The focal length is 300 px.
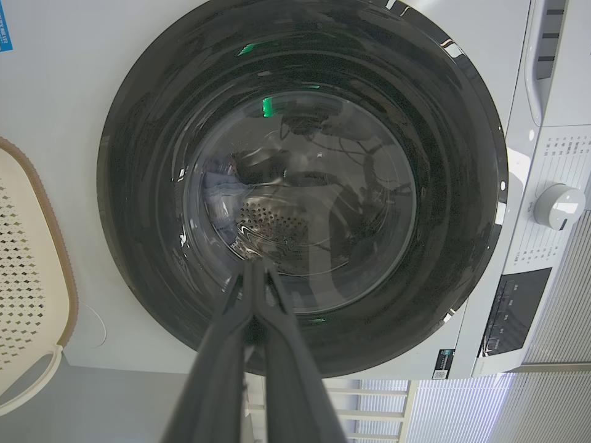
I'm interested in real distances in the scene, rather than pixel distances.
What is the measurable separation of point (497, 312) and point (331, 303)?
0.672 ft

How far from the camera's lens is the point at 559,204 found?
1.099ft

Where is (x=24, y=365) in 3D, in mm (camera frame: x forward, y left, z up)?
(324, 327, -177)

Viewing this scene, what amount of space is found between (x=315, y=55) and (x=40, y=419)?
2.295ft

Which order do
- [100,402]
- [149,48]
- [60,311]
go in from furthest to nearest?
[100,402], [60,311], [149,48]

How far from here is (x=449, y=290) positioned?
36.4 cm

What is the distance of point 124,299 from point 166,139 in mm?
270

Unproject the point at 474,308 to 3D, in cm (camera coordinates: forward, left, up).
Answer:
(39.9, -22.2, -10.9)

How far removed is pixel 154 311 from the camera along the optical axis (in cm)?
37.8

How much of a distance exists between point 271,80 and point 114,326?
43.8 cm

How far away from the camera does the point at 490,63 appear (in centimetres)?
29.9

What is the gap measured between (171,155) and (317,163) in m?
0.173

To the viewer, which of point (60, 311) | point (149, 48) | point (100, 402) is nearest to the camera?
point (149, 48)

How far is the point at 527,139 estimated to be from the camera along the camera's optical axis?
0.325 metres

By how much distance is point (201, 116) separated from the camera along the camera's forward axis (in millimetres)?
315

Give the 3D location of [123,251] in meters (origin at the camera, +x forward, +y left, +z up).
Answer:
(0.351, 0.212, -0.038)

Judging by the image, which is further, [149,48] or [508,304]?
[508,304]

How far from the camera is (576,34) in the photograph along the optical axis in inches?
11.39

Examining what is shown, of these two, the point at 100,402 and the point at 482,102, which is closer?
the point at 482,102

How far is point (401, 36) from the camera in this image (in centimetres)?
27.2

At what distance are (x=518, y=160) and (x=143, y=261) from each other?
1.427ft

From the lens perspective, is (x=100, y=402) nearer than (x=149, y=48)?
No

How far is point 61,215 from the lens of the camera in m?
0.379
